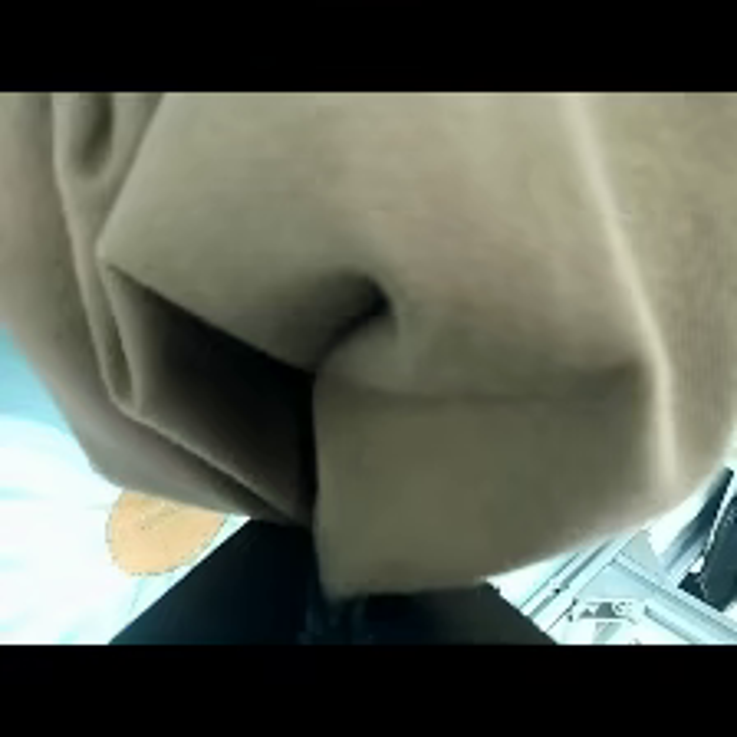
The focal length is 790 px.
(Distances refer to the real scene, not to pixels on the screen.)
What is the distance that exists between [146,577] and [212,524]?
2.0cm

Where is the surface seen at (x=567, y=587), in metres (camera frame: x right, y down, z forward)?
(0.125, 0.115, 0.441)

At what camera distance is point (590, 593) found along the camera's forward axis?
44.4cm

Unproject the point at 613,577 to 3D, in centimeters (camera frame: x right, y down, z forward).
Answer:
(15.2, 11.1, 44.5)

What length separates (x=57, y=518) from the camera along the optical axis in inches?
6.55

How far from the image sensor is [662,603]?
0.43 m

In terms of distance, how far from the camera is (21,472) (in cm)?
15.4

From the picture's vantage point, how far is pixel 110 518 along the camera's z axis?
0.579ft

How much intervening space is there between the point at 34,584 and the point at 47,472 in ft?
0.09

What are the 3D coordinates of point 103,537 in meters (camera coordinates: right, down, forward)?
(-0.054, 0.035, 0.178)

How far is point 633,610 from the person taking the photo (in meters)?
0.44

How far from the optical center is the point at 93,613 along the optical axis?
18.8 cm

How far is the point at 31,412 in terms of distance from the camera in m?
0.15

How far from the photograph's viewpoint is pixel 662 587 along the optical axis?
0.44 meters
